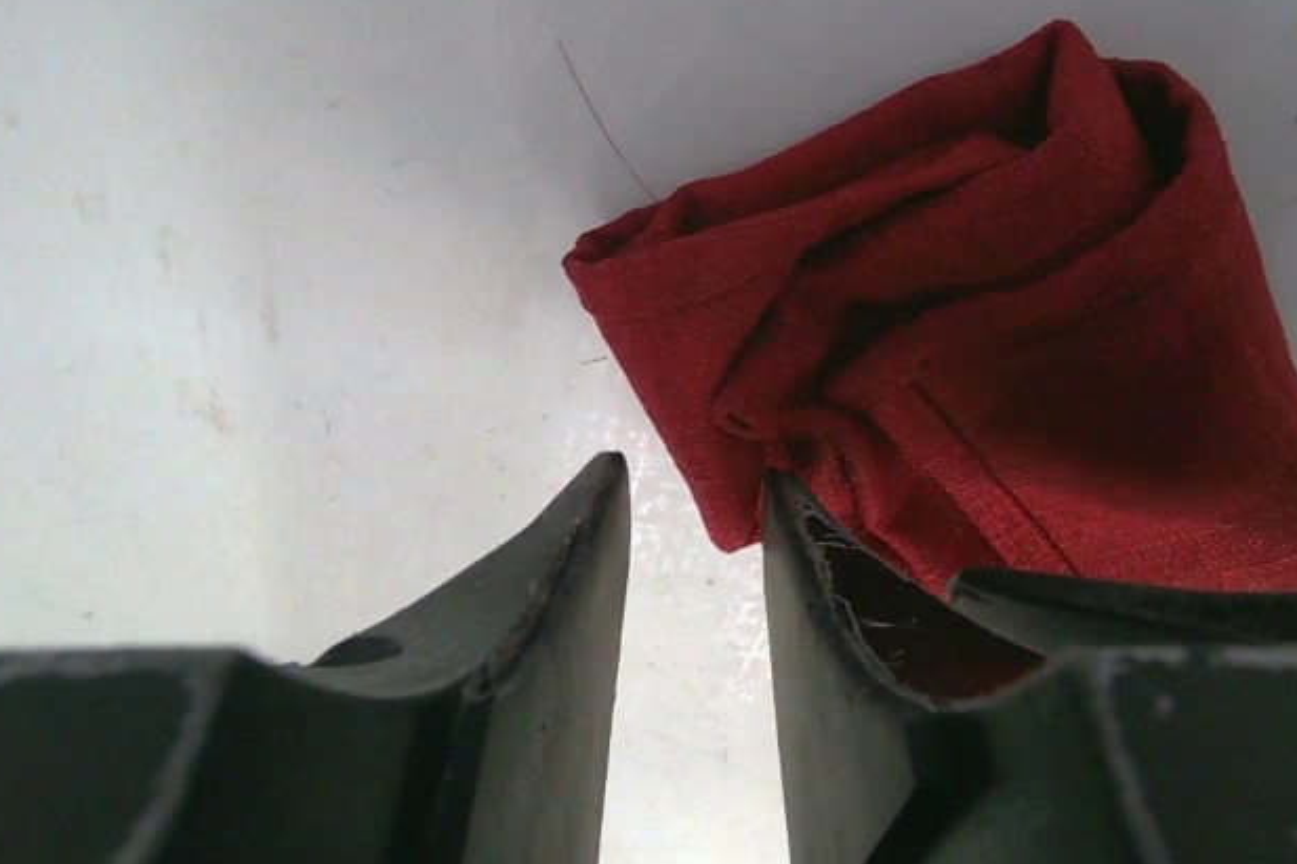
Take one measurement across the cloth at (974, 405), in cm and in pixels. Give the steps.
Physical span ≈ 9.4 cm
Opposite edges: (704, 522), (1264, 281)
Apparent span = sqrt((1264 - 704)^2 + (522 - 281)^2) = 610 px
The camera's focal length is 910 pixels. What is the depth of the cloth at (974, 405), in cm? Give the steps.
Distance from the camera = focal length * physical span / apparent span = 910 * 9.4 / 610 = 14.0 cm
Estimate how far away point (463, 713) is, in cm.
5.1
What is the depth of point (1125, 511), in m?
0.155
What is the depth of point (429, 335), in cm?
16.5
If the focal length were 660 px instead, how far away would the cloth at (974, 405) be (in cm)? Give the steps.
Distance from the camera = focal length * physical span / apparent span = 660 * 9.4 / 610 = 10.2 cm
